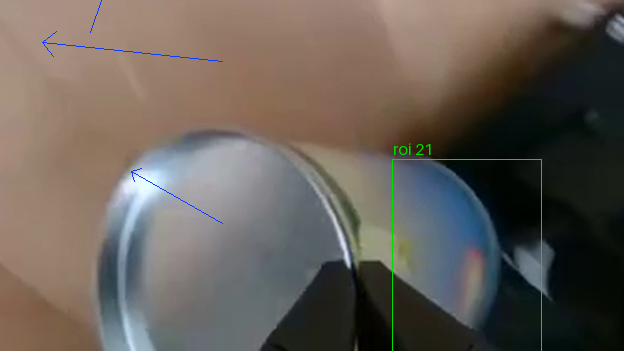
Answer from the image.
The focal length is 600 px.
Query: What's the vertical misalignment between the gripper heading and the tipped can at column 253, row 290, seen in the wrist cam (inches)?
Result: 0.4 inches down.
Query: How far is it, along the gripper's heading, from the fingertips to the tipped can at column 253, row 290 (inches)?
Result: 0.7 inches.
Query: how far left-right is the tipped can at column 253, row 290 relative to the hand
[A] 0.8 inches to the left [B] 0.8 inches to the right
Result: [A] 0.8 inches to the left
